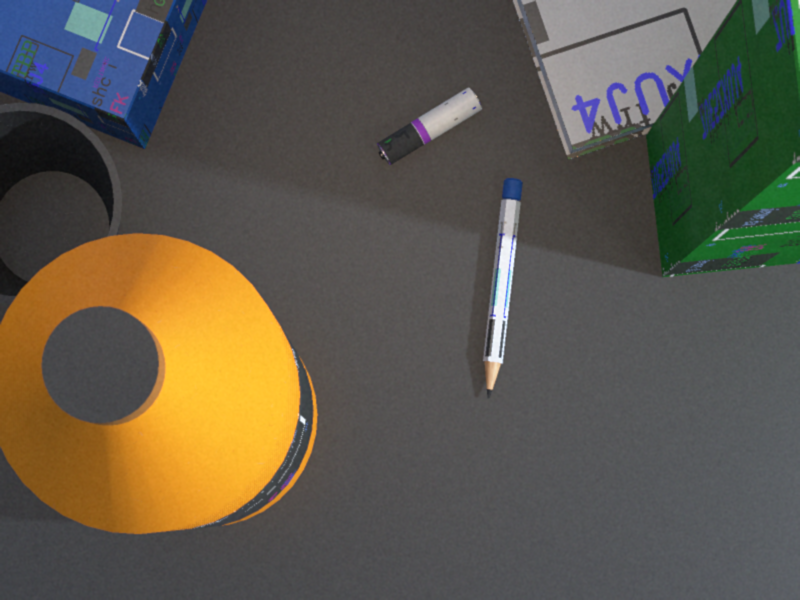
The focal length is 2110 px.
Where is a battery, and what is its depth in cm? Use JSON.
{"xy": [429, 126], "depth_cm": 85.0}
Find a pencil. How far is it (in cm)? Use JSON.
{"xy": [502, 279], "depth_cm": 84.7}
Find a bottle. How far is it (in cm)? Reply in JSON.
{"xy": [151, 389], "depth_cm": 53.9}
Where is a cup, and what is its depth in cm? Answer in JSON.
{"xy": [50, 191], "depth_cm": 85.3}
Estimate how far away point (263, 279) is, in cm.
85.4
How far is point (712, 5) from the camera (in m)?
0.840
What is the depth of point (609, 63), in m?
0.837
